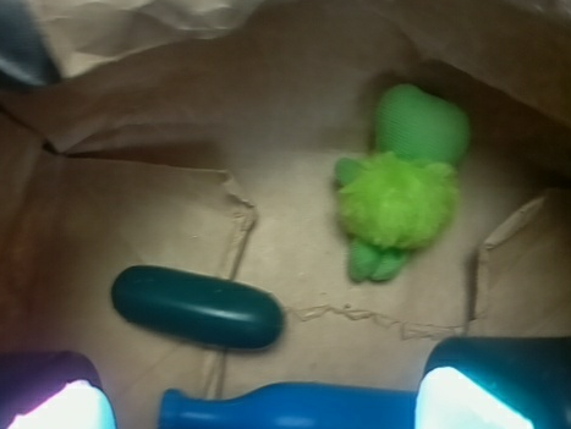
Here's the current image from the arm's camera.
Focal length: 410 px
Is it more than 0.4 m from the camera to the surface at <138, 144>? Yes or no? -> No.
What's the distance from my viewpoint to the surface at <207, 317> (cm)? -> The camera is 14.3 cm from the surface at <207, 317>.
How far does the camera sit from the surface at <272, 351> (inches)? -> It's about 6.6 in away.
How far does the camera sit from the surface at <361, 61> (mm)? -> Estimated at 162 mm.
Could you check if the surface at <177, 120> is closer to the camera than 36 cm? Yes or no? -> Yes.
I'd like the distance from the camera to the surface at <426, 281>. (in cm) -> About 17.5 cm from the camera.
